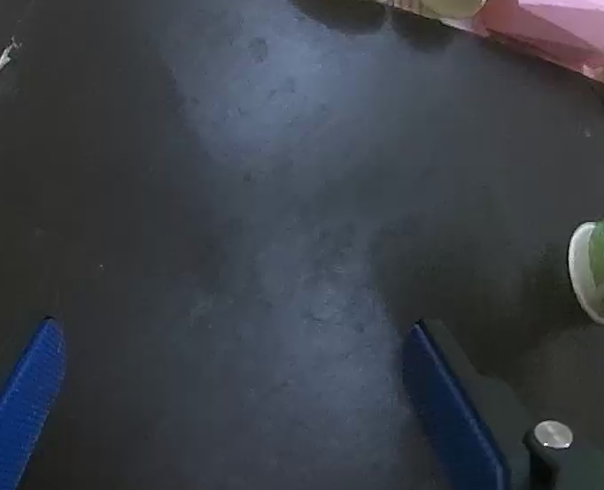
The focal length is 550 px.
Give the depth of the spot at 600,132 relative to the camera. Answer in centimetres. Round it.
About 40 centimetres

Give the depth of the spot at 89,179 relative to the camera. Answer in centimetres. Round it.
About 21 centimetres

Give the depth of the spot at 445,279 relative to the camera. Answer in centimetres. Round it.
About 28 centimetres

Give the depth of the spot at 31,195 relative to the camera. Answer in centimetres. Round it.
About 20 centimetres

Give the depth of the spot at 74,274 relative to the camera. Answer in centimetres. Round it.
About 20 centimetres

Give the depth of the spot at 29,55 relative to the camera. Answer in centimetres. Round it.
About 21 centimetres

